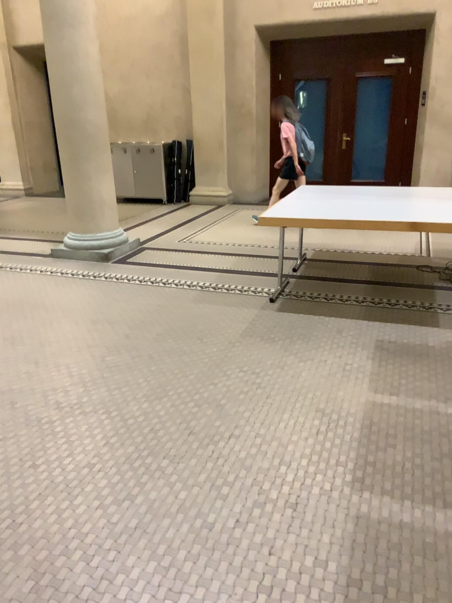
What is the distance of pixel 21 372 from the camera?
10.1 ft

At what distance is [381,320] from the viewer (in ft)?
12.0

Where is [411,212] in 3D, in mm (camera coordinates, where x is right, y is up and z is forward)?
(1402, 621, 3746)

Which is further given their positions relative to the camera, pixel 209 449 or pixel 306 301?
pixel 306 301

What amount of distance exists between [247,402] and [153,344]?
0.98m

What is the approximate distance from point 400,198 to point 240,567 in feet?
11.0

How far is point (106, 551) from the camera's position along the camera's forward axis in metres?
1.79

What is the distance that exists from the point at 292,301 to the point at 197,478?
2.17 m

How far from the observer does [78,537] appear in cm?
185

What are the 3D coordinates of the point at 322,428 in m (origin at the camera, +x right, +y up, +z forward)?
(0.48, -0.66, 2.45)

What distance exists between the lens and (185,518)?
75.8 inches

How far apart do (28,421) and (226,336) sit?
1423 millimetres

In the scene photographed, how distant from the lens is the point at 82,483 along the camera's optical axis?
2.13m

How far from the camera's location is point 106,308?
405 centimetres

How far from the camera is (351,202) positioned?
160 inches

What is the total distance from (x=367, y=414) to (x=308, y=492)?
67cm

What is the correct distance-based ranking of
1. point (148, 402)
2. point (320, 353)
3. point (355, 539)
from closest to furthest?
point (355, 539) → point (148, 402) → point (320, 353)

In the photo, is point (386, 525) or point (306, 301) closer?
point (386, 525)

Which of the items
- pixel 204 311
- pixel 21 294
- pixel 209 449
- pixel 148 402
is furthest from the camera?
pixel 21 294

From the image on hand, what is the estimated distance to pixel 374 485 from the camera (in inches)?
81.3

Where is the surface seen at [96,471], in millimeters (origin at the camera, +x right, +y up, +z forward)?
(-565, -775, 2197)

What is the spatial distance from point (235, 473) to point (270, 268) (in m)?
2.93

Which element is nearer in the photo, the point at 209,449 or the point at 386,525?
the point at 386,525
